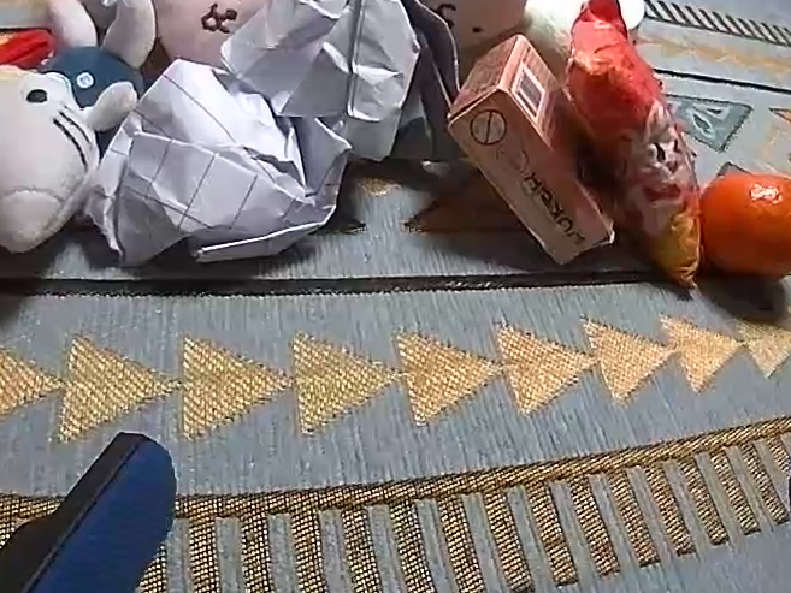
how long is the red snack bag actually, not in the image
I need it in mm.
88 mm
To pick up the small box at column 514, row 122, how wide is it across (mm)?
29 mm
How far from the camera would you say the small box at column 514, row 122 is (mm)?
193 mm
